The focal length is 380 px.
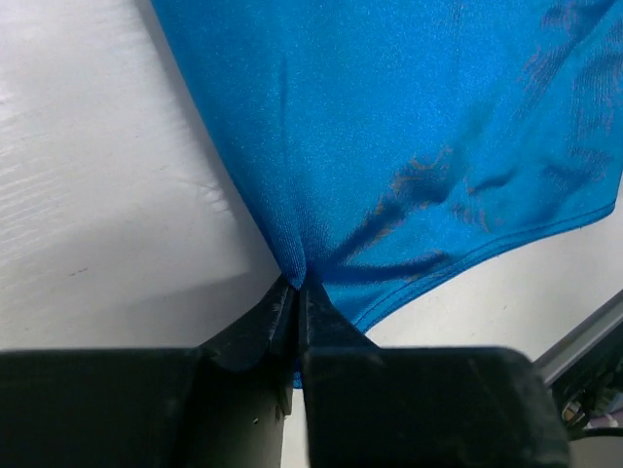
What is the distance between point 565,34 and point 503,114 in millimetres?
51

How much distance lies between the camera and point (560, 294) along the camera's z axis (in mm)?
280

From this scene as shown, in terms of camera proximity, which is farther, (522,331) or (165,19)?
(522,331)

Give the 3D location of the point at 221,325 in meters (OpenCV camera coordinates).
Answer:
(-0.035, 0.032, 0.143)

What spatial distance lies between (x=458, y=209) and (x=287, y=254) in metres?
0.094

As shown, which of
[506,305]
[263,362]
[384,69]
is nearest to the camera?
[263,362]

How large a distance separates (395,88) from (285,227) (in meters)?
0.069

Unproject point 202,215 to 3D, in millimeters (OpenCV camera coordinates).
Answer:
(-37, -8, 126)

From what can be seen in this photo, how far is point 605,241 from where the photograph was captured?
0.289m

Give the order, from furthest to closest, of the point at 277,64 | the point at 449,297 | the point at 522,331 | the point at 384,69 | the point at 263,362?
1. the point at 522,331
2. the point at 449,297
3. the point at 384,69
4. the point at 277,64
5. the point at 263,362

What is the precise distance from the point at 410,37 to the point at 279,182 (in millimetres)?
74

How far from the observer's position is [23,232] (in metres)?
0.102

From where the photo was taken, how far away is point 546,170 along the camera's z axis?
217 millimetres

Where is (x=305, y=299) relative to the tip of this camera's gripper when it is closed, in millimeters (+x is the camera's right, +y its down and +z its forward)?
(3, 2, -37)

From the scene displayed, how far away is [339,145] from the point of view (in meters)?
0.143

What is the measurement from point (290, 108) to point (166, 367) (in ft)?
0.361

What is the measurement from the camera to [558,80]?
197 mm

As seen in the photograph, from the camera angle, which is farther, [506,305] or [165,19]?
[506,305]

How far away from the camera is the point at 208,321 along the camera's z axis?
14.0 cm

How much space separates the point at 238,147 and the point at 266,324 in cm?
5.9

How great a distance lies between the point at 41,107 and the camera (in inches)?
3.74

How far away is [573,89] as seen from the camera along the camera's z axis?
20.7 centimetres

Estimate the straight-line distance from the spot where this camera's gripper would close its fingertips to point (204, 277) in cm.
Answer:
3.6

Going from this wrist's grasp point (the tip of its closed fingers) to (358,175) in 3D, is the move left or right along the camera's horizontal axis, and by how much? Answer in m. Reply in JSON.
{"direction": "right", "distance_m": 0.024}

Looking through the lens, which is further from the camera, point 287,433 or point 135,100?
point 287,433

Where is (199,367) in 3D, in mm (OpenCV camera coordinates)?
(-12, 13, 39)

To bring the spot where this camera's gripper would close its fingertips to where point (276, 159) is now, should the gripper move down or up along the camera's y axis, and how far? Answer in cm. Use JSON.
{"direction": "up", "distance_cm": 4.4}
